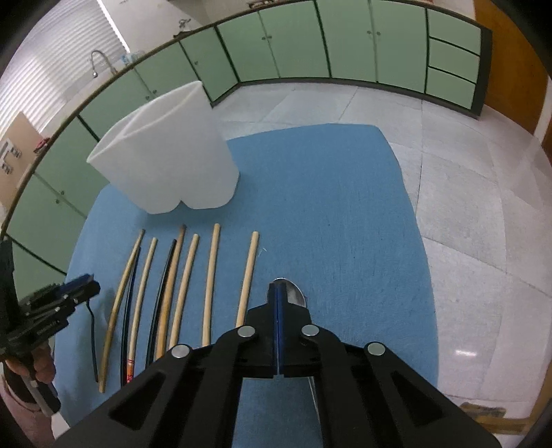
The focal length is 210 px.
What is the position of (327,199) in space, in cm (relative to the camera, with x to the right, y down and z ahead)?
(5.0, -3.5, 20.0)

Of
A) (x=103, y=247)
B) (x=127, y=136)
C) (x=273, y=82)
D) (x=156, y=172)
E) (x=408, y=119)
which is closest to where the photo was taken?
(x=127, y=136)

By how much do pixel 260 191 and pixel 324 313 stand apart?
0.142 metres

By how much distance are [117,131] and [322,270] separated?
0.284 metres

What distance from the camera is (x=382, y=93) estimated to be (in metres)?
1.119

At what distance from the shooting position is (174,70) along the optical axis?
109.4 cm

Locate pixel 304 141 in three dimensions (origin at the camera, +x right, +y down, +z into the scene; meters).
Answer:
(0.036, -0.120, 0.251)

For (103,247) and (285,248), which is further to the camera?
(103,247)

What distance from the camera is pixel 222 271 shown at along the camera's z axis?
19.2 centimetres

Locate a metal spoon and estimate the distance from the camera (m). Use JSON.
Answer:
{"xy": [297, 295], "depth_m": 0.158}

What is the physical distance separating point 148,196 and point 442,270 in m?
0.816

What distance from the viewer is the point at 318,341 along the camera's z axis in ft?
0.228

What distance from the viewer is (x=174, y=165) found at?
16.2 cm

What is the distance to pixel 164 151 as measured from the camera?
5.70 inches

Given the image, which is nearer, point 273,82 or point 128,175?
point 128,175

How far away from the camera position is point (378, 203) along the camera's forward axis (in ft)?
0.605

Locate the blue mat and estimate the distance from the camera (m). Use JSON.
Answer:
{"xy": [328, 207], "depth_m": 0.196}

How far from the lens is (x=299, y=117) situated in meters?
1.147

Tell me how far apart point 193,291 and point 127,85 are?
1.520 m
